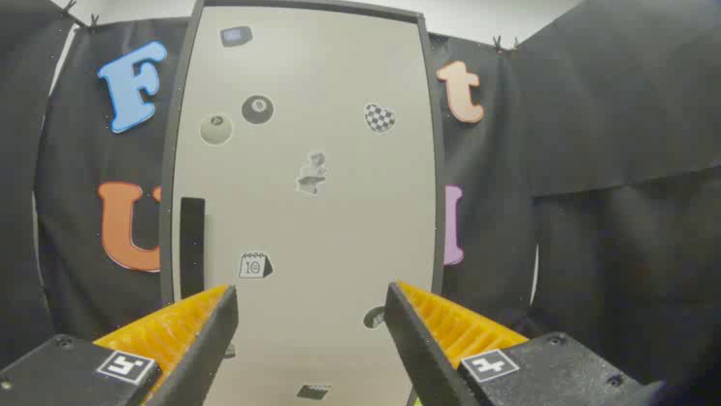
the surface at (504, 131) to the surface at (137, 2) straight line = 2.28 metres
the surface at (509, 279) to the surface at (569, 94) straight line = 0.74 metres
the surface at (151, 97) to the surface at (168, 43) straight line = 0.26 metres
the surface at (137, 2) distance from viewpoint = 1.27 metres
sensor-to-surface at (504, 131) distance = 1.06 metres
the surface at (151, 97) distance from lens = 0.82 metres
